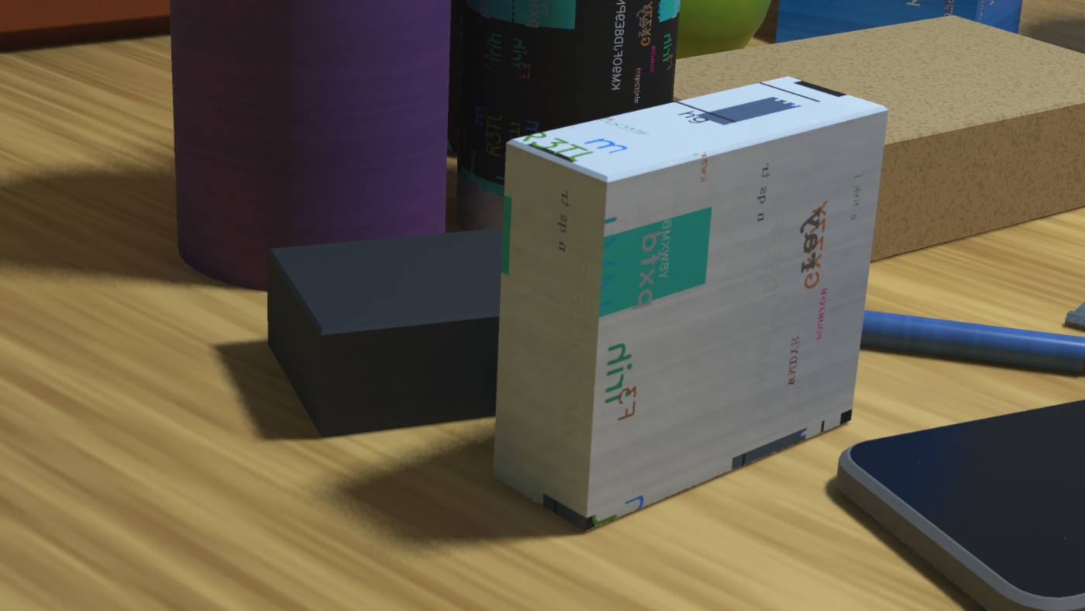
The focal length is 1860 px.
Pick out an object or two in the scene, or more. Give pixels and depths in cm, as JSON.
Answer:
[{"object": "box", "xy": [681, 291], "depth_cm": 35.6}]

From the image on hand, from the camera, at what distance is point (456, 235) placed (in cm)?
43.7

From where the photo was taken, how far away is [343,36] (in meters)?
0.441

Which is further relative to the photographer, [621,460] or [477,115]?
[477,115]

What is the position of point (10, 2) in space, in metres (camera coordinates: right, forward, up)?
(-0.183, 0.640, 0.104)

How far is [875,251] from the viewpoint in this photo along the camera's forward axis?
50.1cm

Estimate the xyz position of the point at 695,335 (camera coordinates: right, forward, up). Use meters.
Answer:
(0.030, 0.364, -0.006)

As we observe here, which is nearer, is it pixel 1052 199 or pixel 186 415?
pixel 186 415

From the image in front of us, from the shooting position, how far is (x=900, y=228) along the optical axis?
504 mm

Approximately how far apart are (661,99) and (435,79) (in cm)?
6.4

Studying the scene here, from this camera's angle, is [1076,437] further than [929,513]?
Yes

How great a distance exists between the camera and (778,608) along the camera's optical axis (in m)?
0.339

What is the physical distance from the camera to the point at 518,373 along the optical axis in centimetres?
36.5

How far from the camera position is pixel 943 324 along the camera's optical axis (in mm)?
444

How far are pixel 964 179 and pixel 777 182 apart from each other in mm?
163

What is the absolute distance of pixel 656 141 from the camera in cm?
35.4

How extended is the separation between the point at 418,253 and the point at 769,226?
0.305ft

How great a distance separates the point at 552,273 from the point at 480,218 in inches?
6.05
